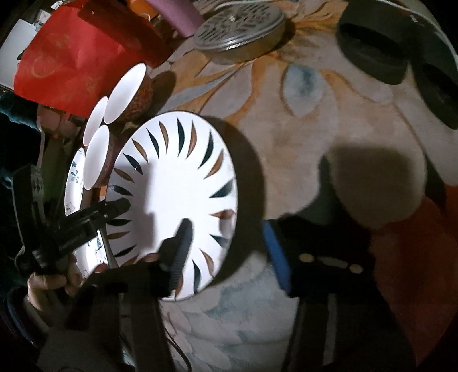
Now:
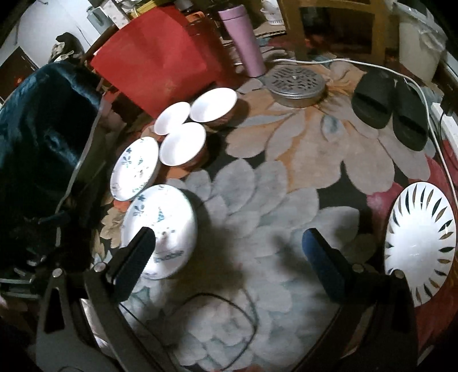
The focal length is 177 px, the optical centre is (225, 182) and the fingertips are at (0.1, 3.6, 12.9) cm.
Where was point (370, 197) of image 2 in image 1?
[376, 236]
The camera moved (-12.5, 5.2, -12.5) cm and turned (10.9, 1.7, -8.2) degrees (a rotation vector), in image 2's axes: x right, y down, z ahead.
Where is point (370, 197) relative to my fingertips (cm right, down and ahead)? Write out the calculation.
Same point in image 1: (376, 236)
Lens distortion: too large to triangulate
Depth by eye ~ 21.4 cm
Right of the camera ~ 23.4 cm
Down from the camera ~ 2.5 cm
Offset = (right, down, depth) - fingertips = (23.4, 2.5, 21.4) - (0.1, 3.6, 12.9) = (23.3, -1.1, 8.5) cm
Between the fingers? no
